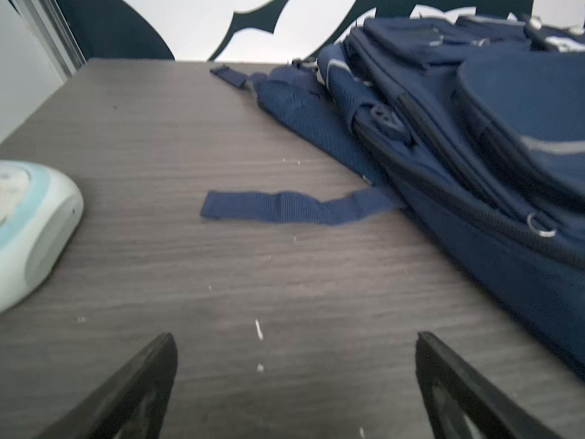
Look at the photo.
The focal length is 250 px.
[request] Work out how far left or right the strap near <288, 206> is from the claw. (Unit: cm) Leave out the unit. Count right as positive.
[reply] -0.1
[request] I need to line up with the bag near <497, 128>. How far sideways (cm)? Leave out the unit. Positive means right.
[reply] +13.8
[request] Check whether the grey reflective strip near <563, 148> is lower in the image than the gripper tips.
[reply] no
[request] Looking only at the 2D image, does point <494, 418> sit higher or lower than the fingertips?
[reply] lower
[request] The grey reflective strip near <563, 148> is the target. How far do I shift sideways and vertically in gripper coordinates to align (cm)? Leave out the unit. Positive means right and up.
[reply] +17.0, +5.0
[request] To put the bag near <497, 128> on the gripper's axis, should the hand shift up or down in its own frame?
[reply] up
